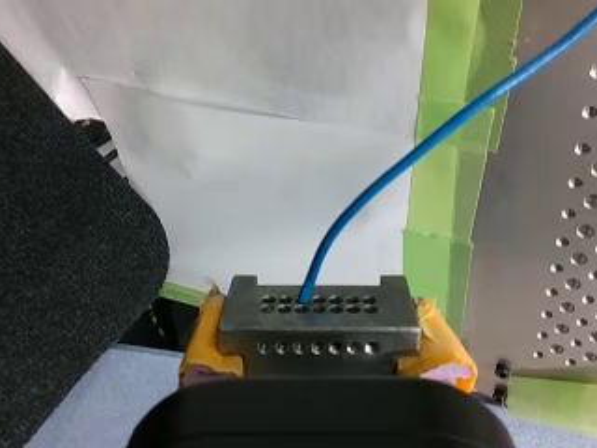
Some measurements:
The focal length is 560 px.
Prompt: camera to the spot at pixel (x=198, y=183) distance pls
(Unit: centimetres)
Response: The spot at pixel (x=198, y=183) has a depth from the camera of 43.1 cm.

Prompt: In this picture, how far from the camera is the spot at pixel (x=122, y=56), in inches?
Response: The spot at pixel (x=122, y=56) sits 15.7 in from the camera.

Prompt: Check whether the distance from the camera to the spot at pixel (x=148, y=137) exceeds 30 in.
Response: no

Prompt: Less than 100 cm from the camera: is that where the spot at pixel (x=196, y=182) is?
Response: yes

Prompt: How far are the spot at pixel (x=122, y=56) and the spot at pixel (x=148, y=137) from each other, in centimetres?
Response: A string stretched from the spot at pixel (x=122, y=56) to the spot at pixel (x=148, y=137) would measure 6.3 cm.

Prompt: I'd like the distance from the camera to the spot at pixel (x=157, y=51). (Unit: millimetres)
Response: The estimated depth of the spot at pixel (x=157, y=51) from the camera is 378 mm.

